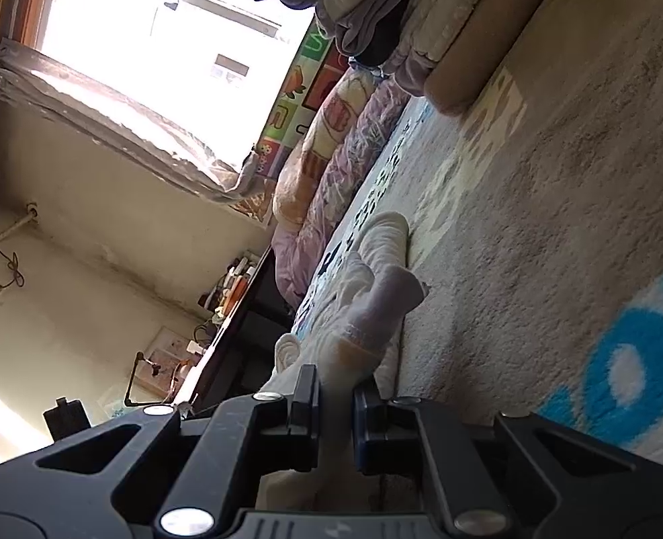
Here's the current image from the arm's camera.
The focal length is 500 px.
The camera sees the surface at (235, 19) at a depth of 1.74 meters.
The surface at (258, 366) sits deeper in the scene than the surface at (201, 139), by 0.54 meters.
The distance from the camera to the surface at (188, 42) is 1.83 meters.
Looking through the camera, the surface at (5, 273) is about 2.19 meters away.
The surface at (258, 366) lies at a distance from the surface at (197, 316) of about 0.42 meters.
In this image, the depth of the surface at (537, 502) is roughly 0.06 meters.
The direct distance between the surface at (188, 42) and the surface at (235, 19) works out to 0.23 meters.
Measured point to point, the surface at (537, 502) and the surface at (201, 139) are 2.04 meters apart.
